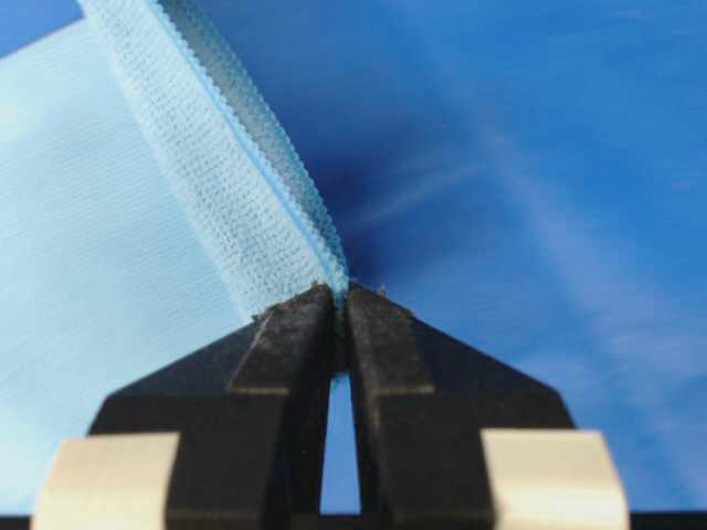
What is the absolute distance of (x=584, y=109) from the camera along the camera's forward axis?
0.801 ft

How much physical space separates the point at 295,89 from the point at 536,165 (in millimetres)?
85

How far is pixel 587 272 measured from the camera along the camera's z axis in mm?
241

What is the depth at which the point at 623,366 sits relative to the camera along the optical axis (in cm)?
23.8

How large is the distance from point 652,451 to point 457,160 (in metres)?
0.115

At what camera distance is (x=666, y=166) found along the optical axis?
0.244 meters

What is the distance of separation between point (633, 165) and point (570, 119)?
0.087ft

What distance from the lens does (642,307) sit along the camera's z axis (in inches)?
9.45

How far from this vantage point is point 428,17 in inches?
9.62

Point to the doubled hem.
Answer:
(238, 210)

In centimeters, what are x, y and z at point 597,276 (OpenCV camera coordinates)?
(8.3, 0.0, 24.1)

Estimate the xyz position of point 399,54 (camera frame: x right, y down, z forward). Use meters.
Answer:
(0.017, -0.075, 0.244)

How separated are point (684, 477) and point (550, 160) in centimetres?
11.3

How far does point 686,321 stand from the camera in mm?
240

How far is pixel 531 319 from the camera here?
0.239 metres
